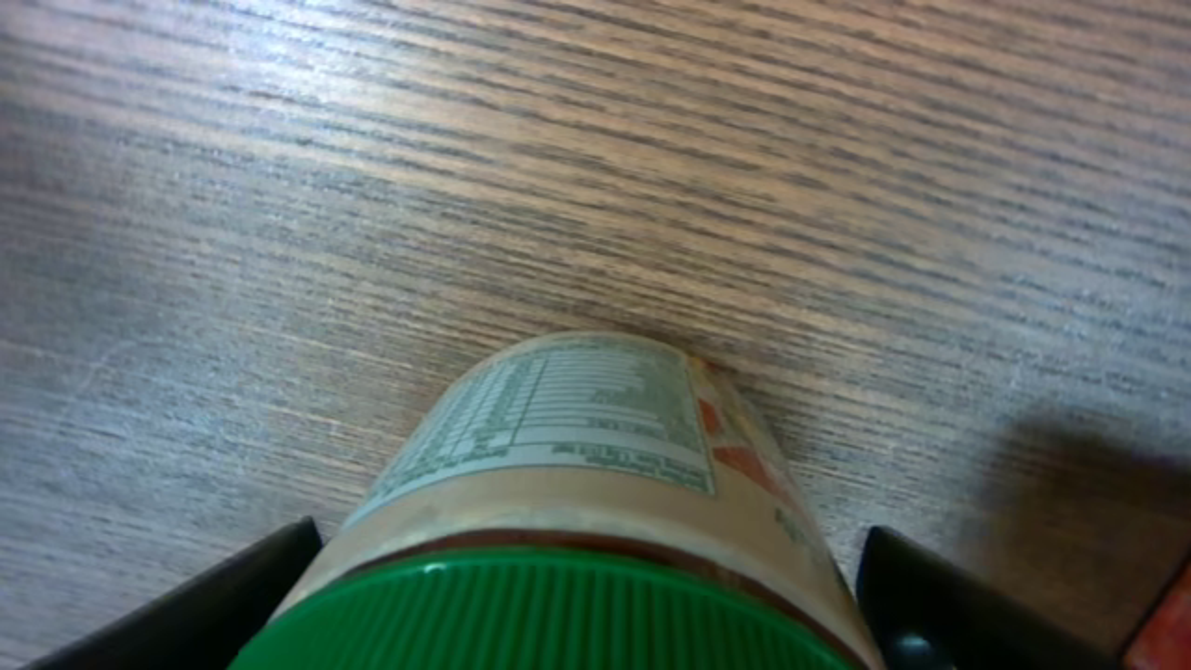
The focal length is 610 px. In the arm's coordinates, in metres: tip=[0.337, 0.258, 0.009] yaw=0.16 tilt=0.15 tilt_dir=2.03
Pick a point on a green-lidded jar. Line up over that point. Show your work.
Green-lidded jar: pixel (581, 531)
Going straight down, the gripper lands at: (594, 486)
Error right in the image ≈ 0.001 m
Error up in the image ≈ 0.027 m (measured in the arm's xy plane; from this camera angle, the point appears below the landing spot)
Image right, in the arm's axes = (cos(yaw), sin(yaw)) = (cos(0.16), sin(0.16)) = (0.987, 0.159)
Image up, in the arm's axes = (-sin(yaw), cos(yaw)) = (-0.159, 0.987)
Move = error right × image right + error up × image up = 0.001 × (0.987, 0.159) + 0.027 × (-0.159, 0.987) = (-0.003, 0.027) m
Target = tip + move = (0.337, 0.258) + (-0.003, 0.027) = (0.334, 0.285) m
Distance to move = √((-0.003)² + 0.027²) = 0.027 m
Already lined up (within 0.02 m)? 0.027 ≥ 0.02, so no
